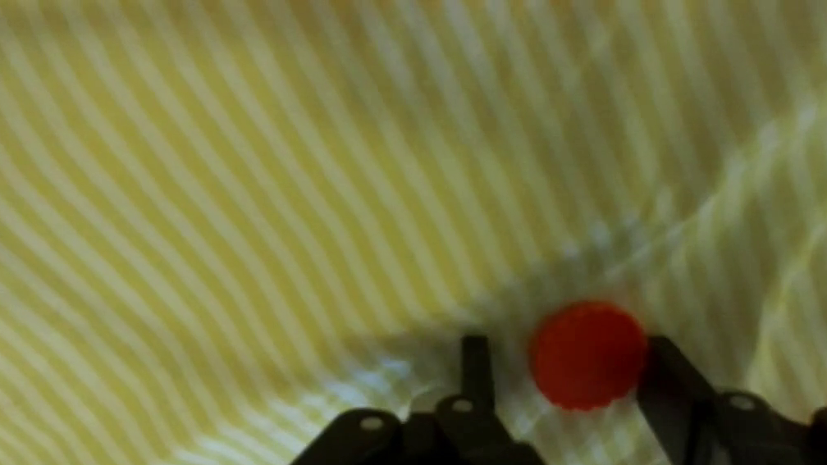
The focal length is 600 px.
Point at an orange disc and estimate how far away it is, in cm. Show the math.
Location: (590, 341)
Edges: (531, 355), (645, 355)
Size in pixels = 645 - 531 = 114 px
Actual size ≈ 3.0 cm
Distance from the camera = focal length · actual size / size in pixels = 600 · 3.0 / 114 = 15.8 cm
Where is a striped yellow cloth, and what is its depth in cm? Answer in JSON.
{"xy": [269, 189], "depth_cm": 14.0}
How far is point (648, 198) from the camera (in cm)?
13.8
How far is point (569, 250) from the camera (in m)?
0.14
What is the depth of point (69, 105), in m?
0.13
